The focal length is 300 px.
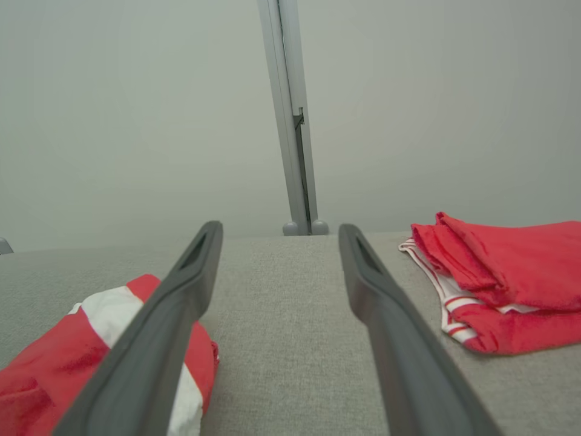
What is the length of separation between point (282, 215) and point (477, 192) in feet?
1.382

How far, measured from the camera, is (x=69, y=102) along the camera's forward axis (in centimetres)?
65.8

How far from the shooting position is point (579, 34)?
46.6 cm

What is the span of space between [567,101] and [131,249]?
2.583 feet

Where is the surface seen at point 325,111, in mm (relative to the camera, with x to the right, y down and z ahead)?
(69, -213, 588)

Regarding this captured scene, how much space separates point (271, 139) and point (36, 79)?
1.866 feet

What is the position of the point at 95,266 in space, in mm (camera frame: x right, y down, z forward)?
(-281, 69, 412)

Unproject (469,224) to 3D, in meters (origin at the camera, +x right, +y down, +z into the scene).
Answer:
(0.193, 0.007, 0.320)

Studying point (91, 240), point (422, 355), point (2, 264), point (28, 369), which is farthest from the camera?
point (91, 240)

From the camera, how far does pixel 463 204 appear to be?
629mm

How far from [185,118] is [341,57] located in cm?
34.8

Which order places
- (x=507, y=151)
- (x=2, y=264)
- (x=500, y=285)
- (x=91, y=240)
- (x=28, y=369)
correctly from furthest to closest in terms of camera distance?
(x=91, y=240) > (x=507, y=151) > (x=2, y=264) > (x=500, y=285) > (x=28, y=369)

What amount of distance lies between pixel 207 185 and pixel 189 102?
190mm

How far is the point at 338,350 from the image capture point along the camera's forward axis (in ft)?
0.750

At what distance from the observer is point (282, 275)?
12.91 inches

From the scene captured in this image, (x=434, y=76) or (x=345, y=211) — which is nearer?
(x=434, y=76)

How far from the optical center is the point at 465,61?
51.3 centimetres

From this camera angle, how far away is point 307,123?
604 mm

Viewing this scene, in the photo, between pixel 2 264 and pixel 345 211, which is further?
pixel 345 211

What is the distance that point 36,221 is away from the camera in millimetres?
847

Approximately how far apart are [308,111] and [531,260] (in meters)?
0.455

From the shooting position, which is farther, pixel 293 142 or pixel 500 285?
pixel 293 142

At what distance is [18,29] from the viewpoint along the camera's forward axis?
0.598 meters
